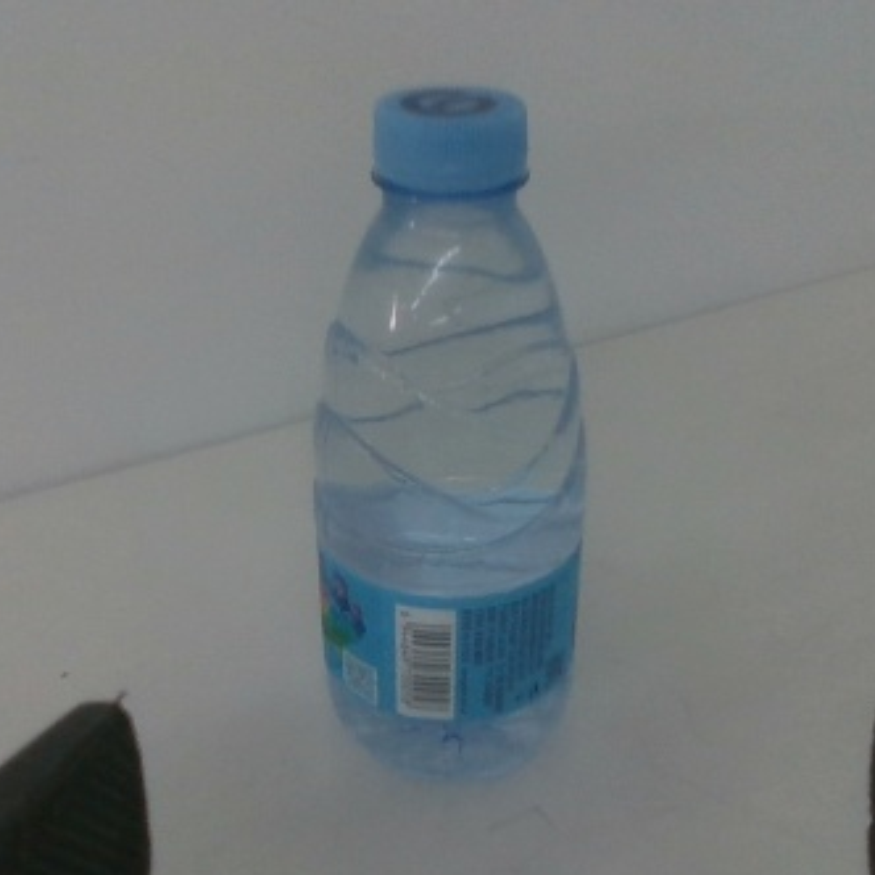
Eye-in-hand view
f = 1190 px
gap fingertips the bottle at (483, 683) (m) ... 0.169
